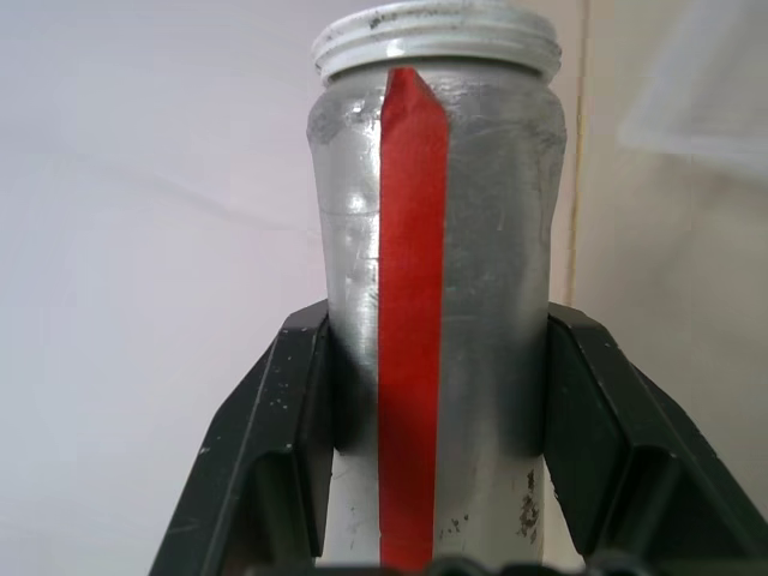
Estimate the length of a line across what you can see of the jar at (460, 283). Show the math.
True size ≈ 3.6 cm
Endpoints: (328, 287), (547, 281)
Apparent size = √((547 - 328)² + (287 - 281)²) = 219 px
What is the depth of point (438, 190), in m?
0.07
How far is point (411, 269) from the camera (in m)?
0.07
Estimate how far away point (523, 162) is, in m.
0.07
